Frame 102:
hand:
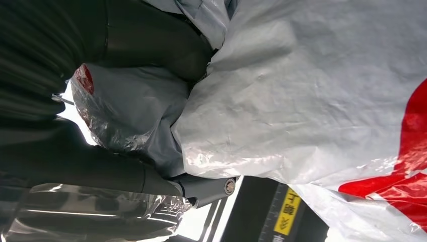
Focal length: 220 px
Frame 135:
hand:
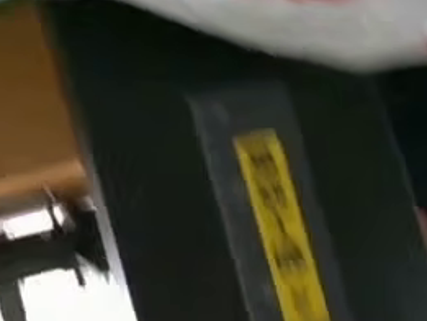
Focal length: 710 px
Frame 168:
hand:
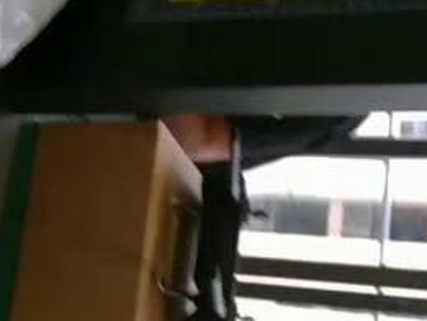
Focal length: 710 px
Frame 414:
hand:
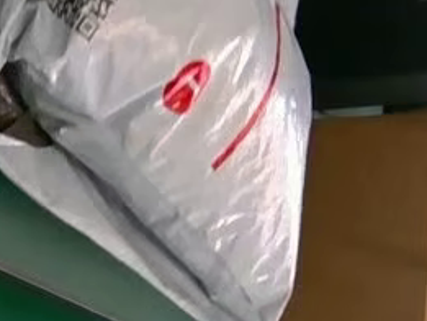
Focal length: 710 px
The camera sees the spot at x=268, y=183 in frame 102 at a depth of 30 cm.
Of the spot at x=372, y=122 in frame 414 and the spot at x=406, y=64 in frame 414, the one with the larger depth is the spot at x=372, y=122 in frame 414.
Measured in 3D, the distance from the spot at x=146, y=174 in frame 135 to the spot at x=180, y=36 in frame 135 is 7 cm.
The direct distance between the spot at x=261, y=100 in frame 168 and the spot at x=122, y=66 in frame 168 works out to 10 cm.
